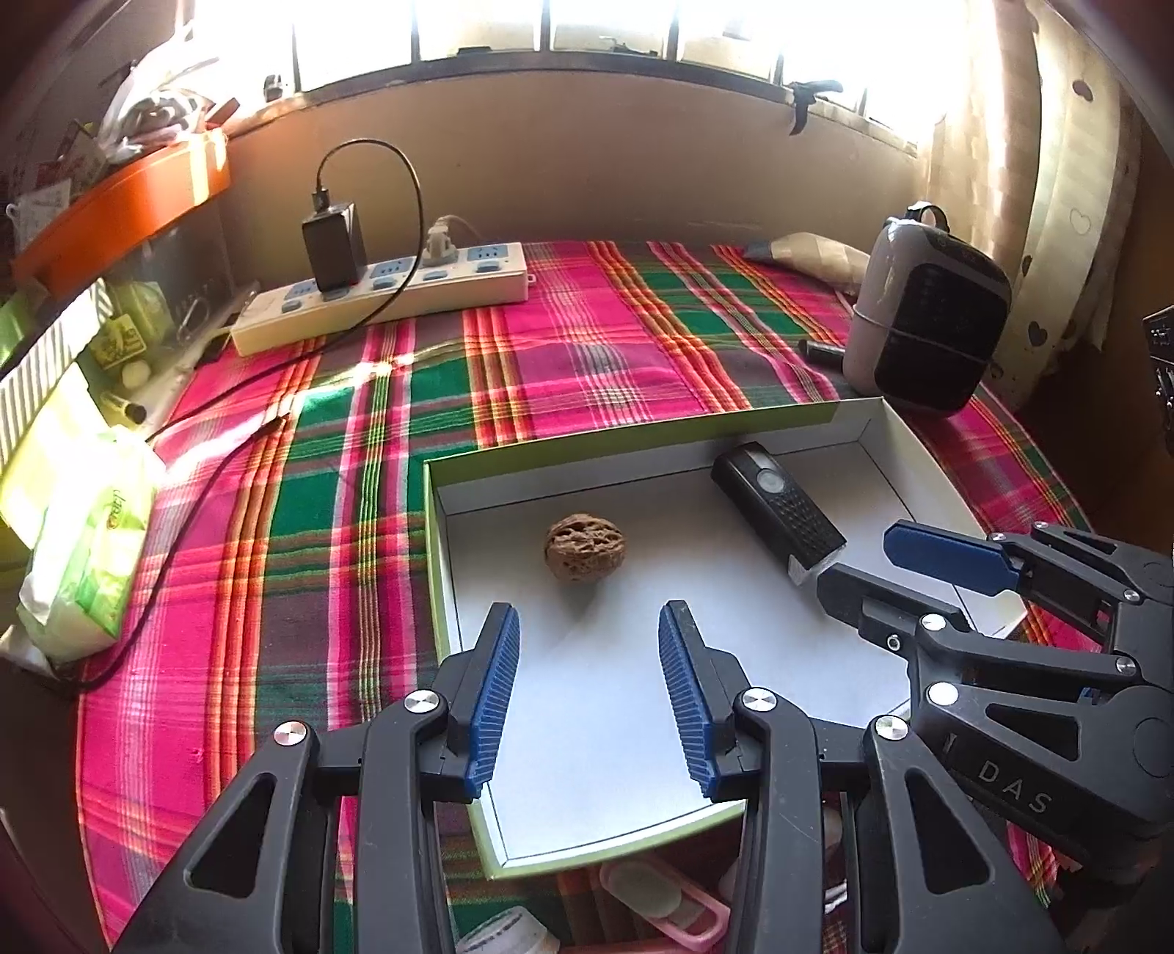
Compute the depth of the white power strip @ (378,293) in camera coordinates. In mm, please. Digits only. 287
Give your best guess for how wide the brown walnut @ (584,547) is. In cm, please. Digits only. 3.0
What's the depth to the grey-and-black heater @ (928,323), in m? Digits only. 0.206
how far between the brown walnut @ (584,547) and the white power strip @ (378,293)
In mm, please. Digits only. 263
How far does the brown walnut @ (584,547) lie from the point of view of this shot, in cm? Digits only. 15.9
